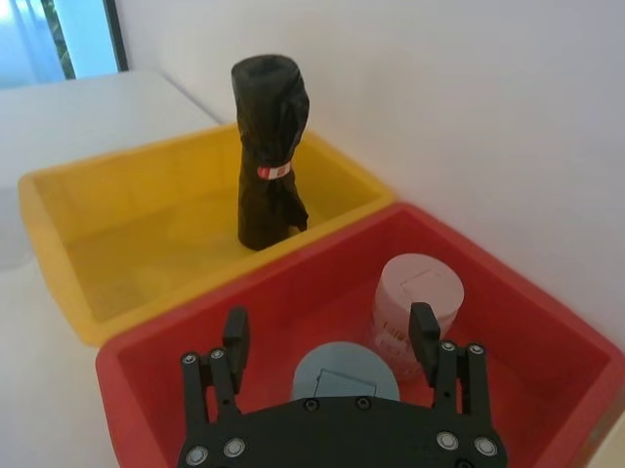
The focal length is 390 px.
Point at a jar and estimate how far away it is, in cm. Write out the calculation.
Pixel: (344, 374)
Opposite edges: (296, 370), (391, 371)
Span in pixels = sqrt((391 - 296)^2 + (371 - 370)^2) = 95 px
Real span ≈ 4.4 cm
Distance = focal length * real span / span in pixels = 390 * 4.4 / 95 = 18.1 cm
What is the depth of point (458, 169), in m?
0.272
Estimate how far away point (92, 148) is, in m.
0.447
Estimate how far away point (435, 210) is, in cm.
30.0
